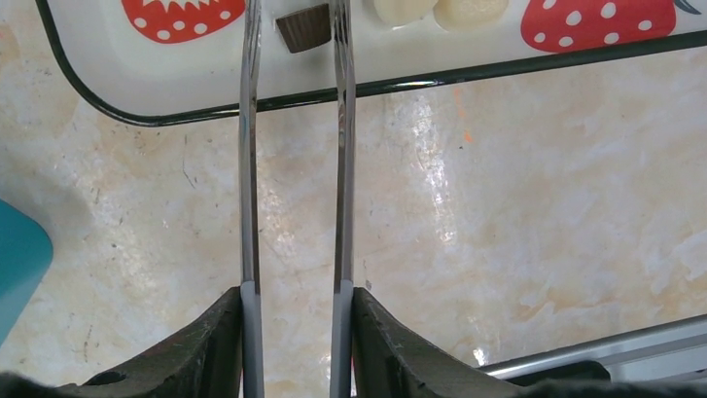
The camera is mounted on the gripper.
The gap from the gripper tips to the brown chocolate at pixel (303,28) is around 13.3 centimetres.
